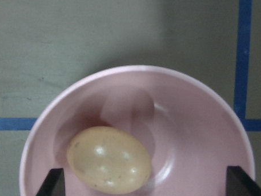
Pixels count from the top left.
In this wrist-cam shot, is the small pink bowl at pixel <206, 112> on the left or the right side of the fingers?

right

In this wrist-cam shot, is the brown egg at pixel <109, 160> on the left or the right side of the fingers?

left

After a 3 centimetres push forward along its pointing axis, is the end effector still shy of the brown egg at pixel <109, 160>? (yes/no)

No.

